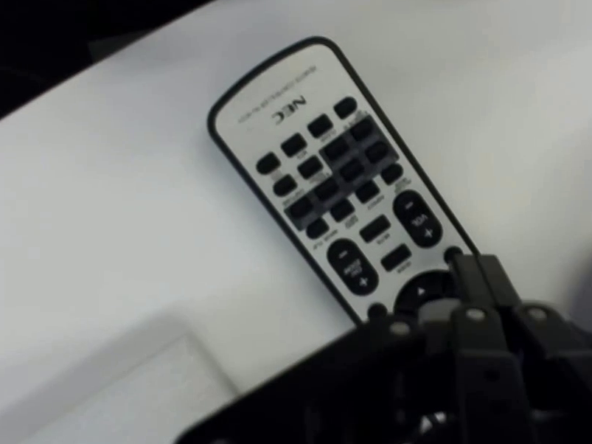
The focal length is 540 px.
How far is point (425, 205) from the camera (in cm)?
18.4
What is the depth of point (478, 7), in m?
0.20
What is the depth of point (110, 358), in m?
0.19
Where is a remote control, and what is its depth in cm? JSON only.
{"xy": [302, 132], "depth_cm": 18.0}
